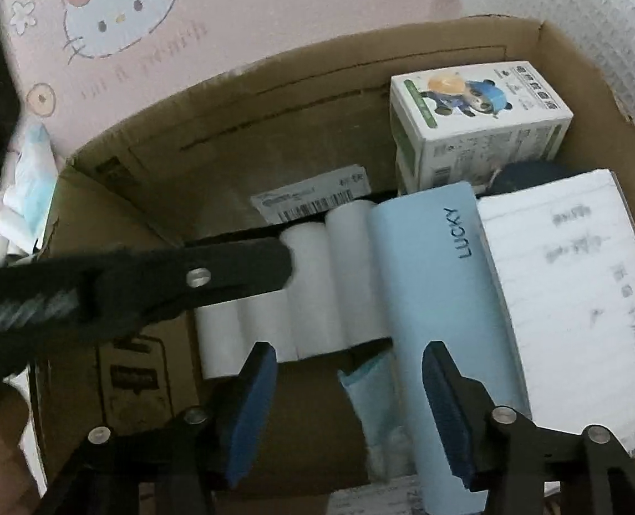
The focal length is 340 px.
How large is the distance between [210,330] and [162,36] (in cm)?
39.9

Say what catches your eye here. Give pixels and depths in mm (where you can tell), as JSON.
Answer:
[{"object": "light blue LUCKY case", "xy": [444, 305], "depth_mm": 139}, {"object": "crumpled blue packet", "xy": [372, 384]}, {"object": "lined notepad", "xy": [577, 294], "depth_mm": 109}]

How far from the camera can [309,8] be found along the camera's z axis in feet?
1.222

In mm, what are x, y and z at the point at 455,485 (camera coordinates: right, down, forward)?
(60, 104, 119)

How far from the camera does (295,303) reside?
0.849 ft

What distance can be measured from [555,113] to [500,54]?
4.8 centimetres

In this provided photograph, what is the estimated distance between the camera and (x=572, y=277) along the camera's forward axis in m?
0.111

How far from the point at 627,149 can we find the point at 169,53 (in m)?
0.508

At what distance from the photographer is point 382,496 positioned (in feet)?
0.552

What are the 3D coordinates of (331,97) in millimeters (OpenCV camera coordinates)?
(6, -83, 163)

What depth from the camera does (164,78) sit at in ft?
1.310

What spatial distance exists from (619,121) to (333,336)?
227mm

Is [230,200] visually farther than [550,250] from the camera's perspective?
Yes

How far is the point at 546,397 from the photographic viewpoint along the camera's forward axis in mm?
108

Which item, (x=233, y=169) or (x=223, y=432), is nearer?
(x=223, y=432)

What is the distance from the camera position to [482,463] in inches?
2.34

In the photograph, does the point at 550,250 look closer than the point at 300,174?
Yes

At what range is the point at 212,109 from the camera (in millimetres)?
156
